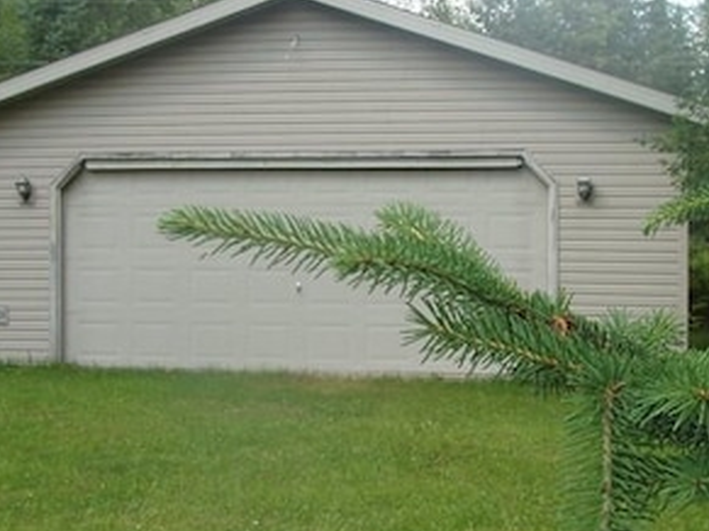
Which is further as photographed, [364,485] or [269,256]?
[364,485]

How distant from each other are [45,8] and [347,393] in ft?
66.5

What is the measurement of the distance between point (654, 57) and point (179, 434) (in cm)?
2581

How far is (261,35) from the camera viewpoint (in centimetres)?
1169

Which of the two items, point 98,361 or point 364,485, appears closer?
point 364,485

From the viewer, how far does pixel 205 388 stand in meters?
10.5

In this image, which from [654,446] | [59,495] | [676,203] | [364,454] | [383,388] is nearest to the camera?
[654,446]

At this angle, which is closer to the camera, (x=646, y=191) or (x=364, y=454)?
(x=364, y=454)

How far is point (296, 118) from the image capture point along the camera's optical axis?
11656mm

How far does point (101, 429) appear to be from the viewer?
8.29 m

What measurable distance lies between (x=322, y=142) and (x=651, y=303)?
11.9ft

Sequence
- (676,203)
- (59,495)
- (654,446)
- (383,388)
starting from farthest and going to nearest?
(383,388), (59,495), (676,203), (654,446)

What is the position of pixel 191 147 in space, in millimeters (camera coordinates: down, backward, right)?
(-1223, -11744, -1693)

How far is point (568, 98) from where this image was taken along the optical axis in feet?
37.0

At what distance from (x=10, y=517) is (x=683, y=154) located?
6770 mm

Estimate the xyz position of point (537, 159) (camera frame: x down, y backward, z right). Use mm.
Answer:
(-1045, -11296, 1800)

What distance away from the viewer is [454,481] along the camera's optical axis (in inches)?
262

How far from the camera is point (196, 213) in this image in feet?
3.29

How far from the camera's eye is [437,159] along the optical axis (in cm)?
1136

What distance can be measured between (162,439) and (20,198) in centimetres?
501

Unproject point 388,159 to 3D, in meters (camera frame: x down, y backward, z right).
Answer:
(-1.06, -11.46, 0.34)

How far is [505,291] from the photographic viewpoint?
0.97 metres

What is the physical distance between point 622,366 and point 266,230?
322 mm
